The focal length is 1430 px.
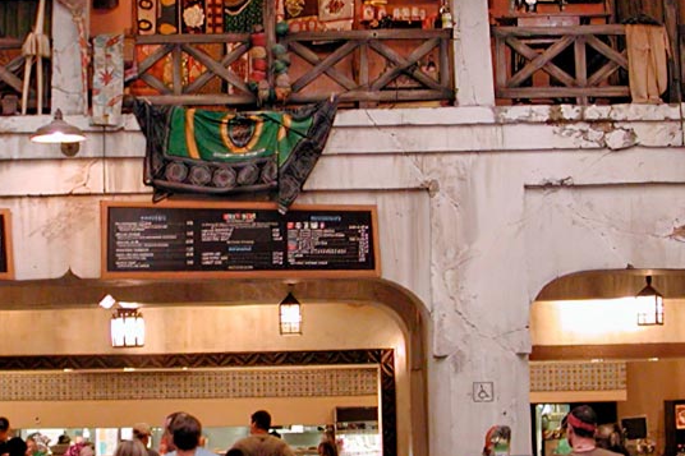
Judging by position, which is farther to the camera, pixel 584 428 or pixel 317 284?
pixel 317 284

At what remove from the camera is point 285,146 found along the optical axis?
11072 millimetres

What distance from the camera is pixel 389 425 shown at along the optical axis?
1531 centimetres

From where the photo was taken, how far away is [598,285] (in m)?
14.7

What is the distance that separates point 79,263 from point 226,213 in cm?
122

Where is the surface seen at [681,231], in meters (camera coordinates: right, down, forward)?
(2.59, 0.04, 11.35)

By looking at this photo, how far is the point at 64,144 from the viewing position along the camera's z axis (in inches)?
432

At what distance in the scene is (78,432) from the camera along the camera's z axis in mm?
15810

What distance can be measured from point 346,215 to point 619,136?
86.0 inches

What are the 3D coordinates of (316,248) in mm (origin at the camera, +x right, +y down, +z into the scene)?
(-204, 158, 11057)

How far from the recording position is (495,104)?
38.2 feet

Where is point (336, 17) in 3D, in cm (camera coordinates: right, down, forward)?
(-7, -207, 1421)

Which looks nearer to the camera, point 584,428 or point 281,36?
point 584,428

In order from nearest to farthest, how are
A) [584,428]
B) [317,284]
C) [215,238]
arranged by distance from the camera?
[584,428] < [215,238] < [317,284]

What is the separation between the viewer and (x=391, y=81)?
456 inches

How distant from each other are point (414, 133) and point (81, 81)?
2657 millimetres

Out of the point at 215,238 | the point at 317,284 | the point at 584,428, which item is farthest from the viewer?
the point at 317,284

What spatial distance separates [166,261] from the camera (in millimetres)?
10901

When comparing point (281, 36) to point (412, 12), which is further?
point (412, 12)

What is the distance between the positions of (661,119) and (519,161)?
3.72 ft

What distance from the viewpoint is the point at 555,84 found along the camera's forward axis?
12463 mm

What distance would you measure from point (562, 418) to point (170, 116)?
8570mm

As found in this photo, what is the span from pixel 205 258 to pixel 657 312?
478cm
